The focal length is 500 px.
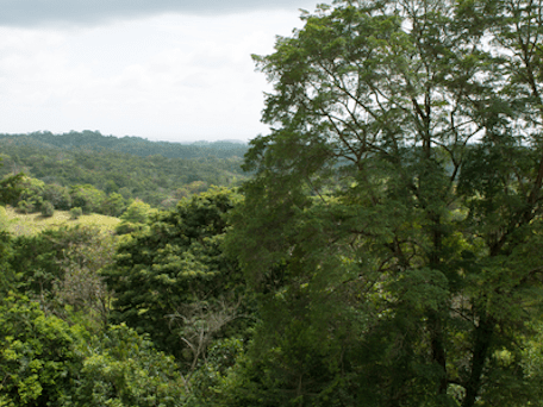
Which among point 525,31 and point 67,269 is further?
point 67,269

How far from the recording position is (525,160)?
1099cm

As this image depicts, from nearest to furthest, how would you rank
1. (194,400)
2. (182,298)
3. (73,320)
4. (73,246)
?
(194,400), (73,320), (182,298), (73,246)

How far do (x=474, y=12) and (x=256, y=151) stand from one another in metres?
5.78

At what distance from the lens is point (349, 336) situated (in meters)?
10.2

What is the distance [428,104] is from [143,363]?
8859mm

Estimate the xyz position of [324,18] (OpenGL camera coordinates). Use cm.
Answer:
(121, 435, -1199)

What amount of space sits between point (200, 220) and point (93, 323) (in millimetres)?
6082

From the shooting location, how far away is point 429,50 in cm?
1188

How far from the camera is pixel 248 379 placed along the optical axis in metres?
10.8

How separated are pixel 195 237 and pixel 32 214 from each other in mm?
50985

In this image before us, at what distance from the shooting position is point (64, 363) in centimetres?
1162

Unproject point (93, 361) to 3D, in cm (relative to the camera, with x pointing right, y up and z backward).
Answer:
(-387, -343, -1035)

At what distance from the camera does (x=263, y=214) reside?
1168 cm

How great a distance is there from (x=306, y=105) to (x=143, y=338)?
7.60 meters

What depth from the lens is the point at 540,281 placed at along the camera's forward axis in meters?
10.9

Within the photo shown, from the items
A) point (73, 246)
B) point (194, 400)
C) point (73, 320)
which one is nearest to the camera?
point (194, 400)

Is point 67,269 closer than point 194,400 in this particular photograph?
No

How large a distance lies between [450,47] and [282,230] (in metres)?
5.70

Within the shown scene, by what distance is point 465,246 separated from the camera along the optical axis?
41.3ft

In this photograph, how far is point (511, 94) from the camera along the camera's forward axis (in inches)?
437

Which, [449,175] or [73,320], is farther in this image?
[73,320]

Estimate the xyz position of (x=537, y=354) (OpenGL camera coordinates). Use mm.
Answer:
(3897, -2233, -7658)
